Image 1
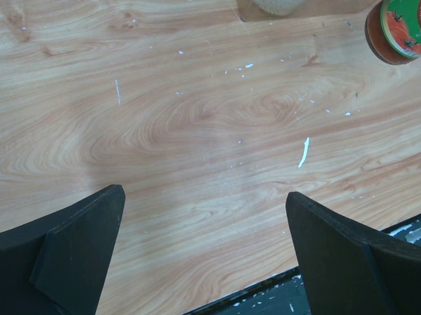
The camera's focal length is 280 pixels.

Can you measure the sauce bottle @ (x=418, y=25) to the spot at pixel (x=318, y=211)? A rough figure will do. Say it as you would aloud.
Seventeen centimetres
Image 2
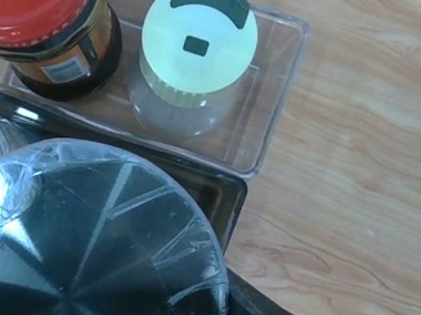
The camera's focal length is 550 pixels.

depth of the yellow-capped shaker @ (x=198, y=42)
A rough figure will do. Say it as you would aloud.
Twenty-three centimetres
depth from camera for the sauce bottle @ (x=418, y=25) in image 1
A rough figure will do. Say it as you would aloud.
Twenty centimetres
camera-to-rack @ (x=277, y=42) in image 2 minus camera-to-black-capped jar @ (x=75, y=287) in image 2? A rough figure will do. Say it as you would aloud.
Twenty-three centimetres
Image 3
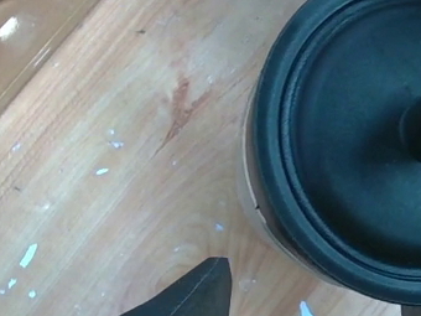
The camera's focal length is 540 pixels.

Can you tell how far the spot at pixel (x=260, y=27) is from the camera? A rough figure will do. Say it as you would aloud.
Twenty centimetres
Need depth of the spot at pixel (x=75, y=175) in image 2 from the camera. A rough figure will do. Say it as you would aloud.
Twelve centimetres
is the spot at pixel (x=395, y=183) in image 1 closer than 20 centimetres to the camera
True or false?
False
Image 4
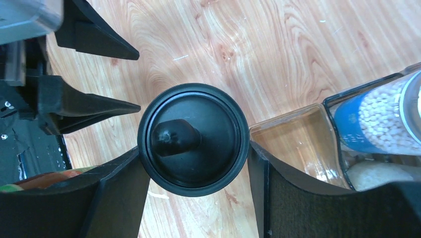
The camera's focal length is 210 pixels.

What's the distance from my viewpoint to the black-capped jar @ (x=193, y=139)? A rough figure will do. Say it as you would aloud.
Nine centimetres
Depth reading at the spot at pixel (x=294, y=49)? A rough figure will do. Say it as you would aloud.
Twenty-nine centimetres
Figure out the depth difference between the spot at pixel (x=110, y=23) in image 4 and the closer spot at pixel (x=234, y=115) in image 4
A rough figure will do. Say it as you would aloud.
Twenty-two centimetres
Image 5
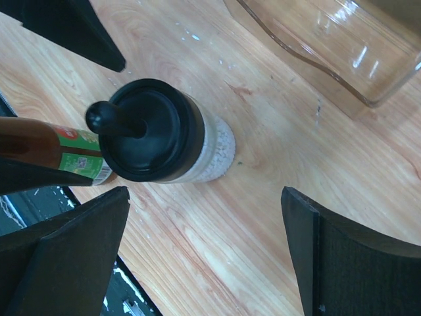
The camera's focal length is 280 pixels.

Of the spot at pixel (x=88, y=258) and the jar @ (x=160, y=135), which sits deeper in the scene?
The jar @ (x=160, y=135)
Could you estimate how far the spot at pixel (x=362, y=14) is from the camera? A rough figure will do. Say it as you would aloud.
Twenty-three centimetres
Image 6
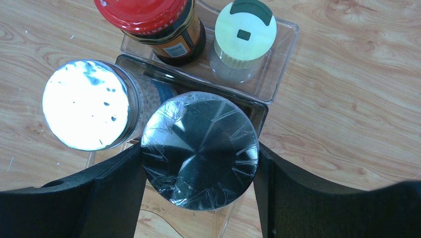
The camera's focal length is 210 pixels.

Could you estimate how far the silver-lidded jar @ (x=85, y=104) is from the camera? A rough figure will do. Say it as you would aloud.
Thirteen centimetres
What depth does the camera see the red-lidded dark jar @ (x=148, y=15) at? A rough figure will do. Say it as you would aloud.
Fourteen centimetres
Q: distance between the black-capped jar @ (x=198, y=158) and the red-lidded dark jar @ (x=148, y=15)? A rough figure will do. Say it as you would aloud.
Ten centimetres
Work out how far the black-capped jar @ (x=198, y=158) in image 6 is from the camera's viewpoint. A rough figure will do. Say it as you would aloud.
Twelve centimetres
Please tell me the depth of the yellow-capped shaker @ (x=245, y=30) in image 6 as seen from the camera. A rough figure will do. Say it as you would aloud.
Sixteen centimetres
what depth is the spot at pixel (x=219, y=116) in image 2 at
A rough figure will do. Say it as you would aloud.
Thirty-two centimetres
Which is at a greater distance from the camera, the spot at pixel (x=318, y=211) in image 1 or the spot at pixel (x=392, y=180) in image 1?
The spot at pixel (x=392, y=180) in image 1
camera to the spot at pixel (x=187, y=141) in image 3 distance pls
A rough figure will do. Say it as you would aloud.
Twenty centimetres
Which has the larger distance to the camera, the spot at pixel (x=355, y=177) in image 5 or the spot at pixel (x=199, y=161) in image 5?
The spot at pixel (x=355, y=177) in image 5
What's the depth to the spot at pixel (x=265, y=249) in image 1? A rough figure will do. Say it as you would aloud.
Twenty-eight centimetres
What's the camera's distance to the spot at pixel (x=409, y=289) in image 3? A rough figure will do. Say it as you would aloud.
Eight centimetres
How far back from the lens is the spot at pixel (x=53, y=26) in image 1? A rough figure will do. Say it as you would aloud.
Twenty-four centimetres
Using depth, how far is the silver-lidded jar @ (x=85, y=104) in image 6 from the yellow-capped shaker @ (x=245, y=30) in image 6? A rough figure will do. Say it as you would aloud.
Twelve centimetres
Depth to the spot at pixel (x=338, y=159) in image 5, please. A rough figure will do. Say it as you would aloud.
Twenty-three centimetres
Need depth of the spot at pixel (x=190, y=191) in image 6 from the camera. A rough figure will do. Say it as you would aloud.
Twelve centimetres
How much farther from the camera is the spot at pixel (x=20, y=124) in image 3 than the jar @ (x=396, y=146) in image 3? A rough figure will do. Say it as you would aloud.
Eleven centimetres
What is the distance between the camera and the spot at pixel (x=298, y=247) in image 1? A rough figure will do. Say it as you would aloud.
Thirteen centimetres
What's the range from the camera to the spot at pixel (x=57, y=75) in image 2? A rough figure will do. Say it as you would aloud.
Twenty-seven centimetres
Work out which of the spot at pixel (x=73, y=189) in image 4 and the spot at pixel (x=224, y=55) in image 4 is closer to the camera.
The spot at pixel (x=73, y=189) in image 4
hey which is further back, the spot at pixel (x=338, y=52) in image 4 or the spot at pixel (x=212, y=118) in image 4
The spot at pixel (x=338, y=52) in image 4
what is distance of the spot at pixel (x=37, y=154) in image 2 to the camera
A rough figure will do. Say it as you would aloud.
Twelve centimetres
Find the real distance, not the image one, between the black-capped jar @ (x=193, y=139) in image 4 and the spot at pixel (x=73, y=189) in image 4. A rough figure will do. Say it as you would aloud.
Five centimetres
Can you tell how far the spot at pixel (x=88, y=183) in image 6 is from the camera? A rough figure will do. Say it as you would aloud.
Eight centimetres
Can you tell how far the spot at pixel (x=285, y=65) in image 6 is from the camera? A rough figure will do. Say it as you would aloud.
Twenty-seven centimetres
